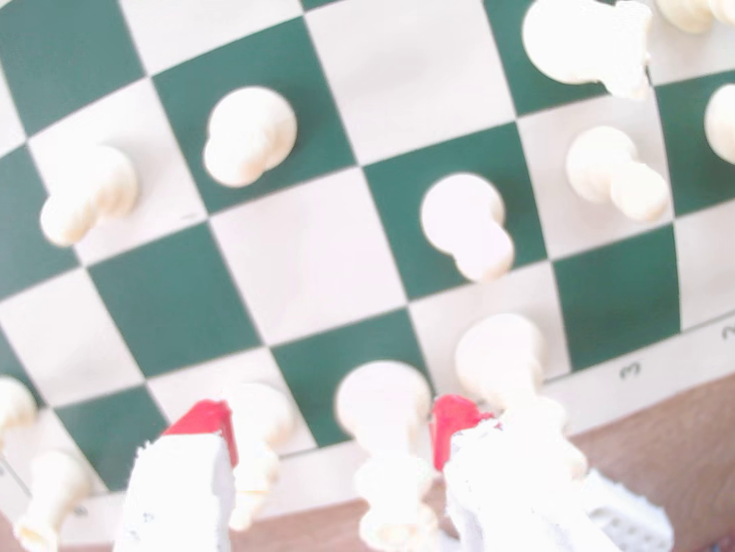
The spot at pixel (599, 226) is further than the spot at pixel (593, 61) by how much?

4.2 centimetres

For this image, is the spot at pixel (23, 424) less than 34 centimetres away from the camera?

yes

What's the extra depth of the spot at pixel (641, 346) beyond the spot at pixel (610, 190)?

3.2 centimetres

